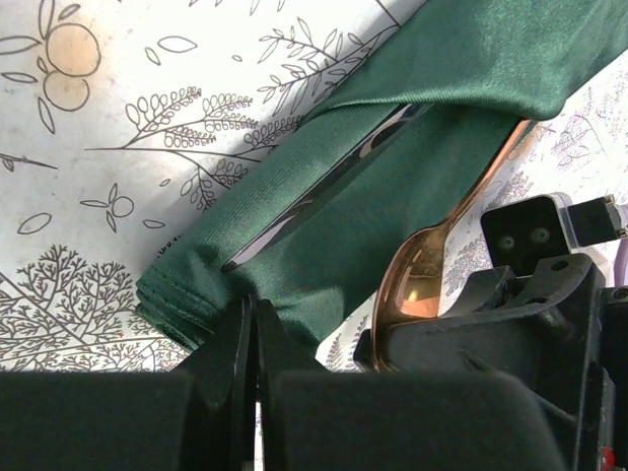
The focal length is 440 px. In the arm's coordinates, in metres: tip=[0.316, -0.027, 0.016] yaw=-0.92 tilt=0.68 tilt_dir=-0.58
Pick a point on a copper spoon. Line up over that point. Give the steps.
Copper spoon: at (409, 289)
Where the gripper would land: (242, 292)
Error right in the image ≈ 0.045 m
Error up in the image ≈ 0.002 m
Image right, in the arm's axes = (cos(yaw), sin(yaw)) = (cos(-0.92), sin(-0.92)) = (0.606, -0.796)
Image up, in the arm's axes = (-sin(yaw), cos(yaw)) = (0.796, 0.606)
Move = error right × image right + error up × image up = 0.045 × (0.606, -0.796) + 0.002 × (0.796, 0.606) = (0.029, -0.035) m
Target = tip + move = (0.316, -0.027) + (0.029, -0.035) = (0.345, -0.062) m
Length of the move = √(0.029² + (-0.035)²) = 0.045 m
Lined up before moving (within 0.02 m)? 0.045 ≥ 0.02, so no
